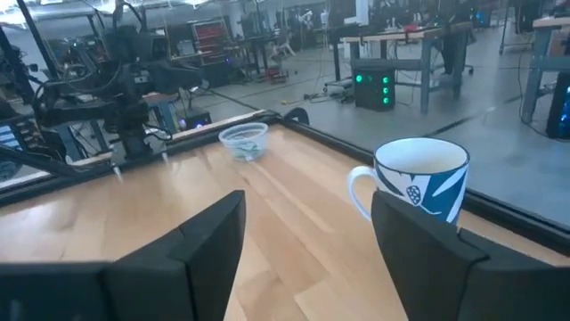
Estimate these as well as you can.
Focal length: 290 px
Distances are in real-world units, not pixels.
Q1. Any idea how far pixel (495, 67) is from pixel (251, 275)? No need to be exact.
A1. 509 cm

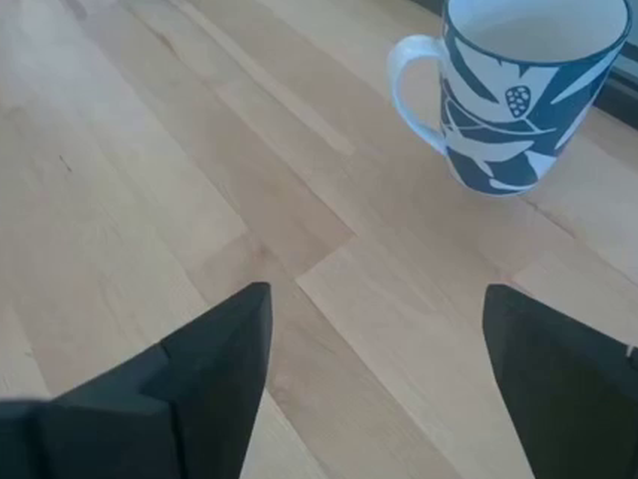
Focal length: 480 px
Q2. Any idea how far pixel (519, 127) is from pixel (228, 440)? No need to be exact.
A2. 22 cm

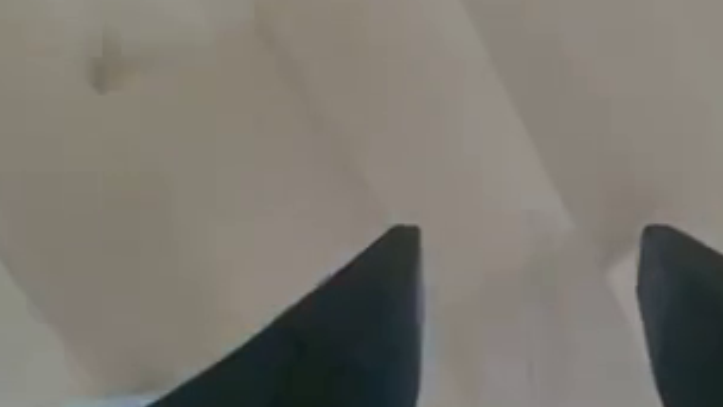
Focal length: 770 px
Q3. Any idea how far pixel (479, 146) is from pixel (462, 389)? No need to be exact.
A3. 7 cm

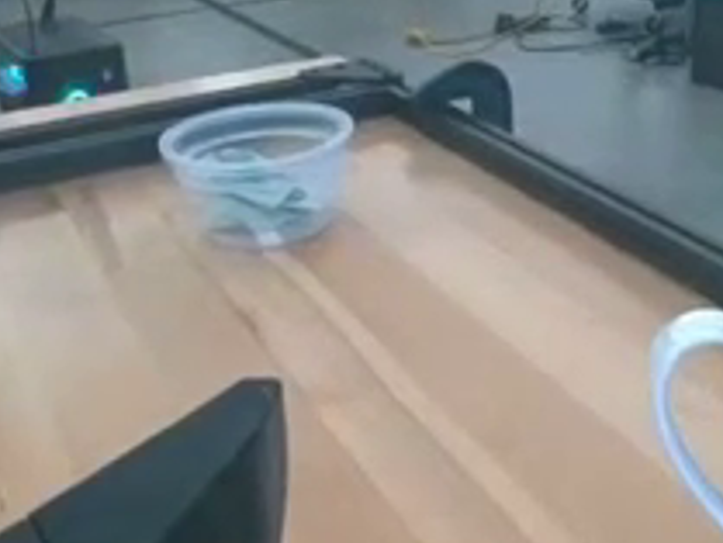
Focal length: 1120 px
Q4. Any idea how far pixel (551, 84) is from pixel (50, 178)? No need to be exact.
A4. 337 cm

